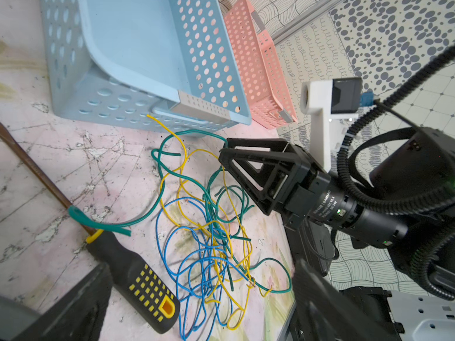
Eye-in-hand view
Q: If I add a logo on one half, which half keeps it off the screwdriver located at column 134, row 277, left or right?
(A) right
(B) left
A: (A) right
Q: If the camera were level and pointing due south, would the screwdriver located at column 134, row 277 be toward the east or west?
(A) east
(B) west
A: (A) east
